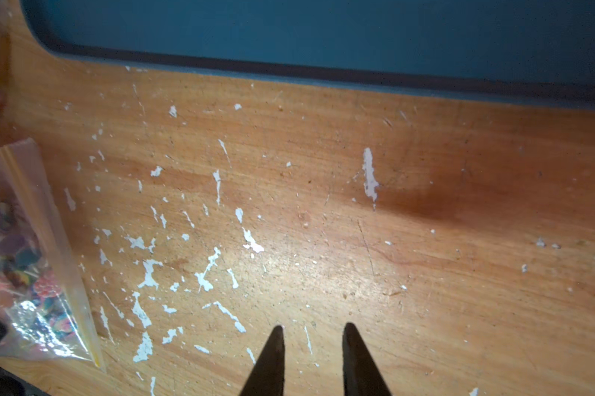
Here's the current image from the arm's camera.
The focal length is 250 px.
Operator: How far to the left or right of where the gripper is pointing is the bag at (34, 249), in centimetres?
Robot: That's 24.8 centimetres left.
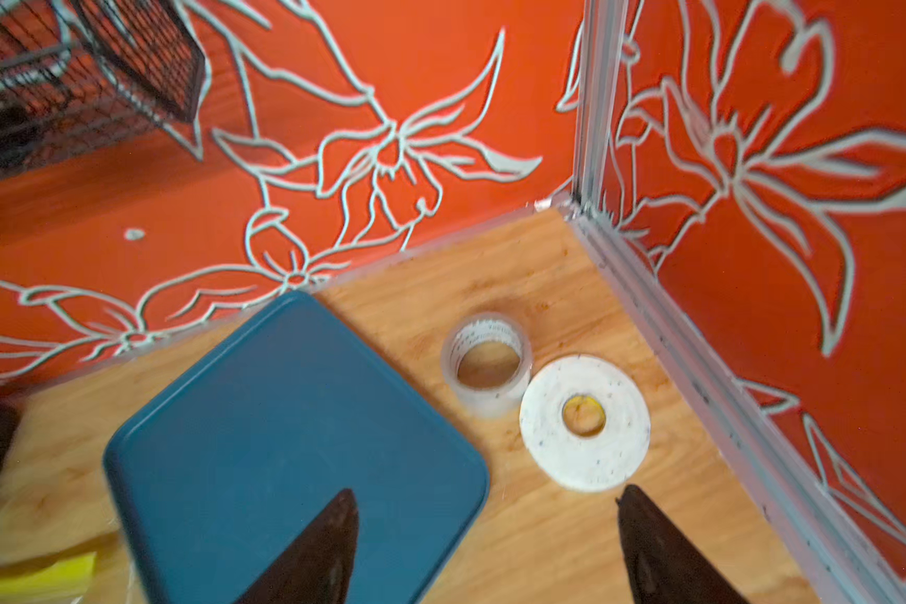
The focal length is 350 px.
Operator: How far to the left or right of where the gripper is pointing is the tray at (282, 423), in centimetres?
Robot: That's 23.3 centimetres left.
